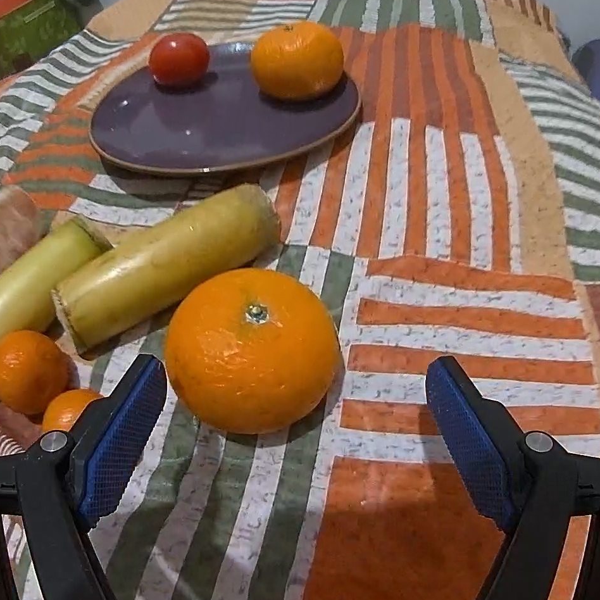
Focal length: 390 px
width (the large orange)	6.2 centimetres.
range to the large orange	12.3 centimetres.
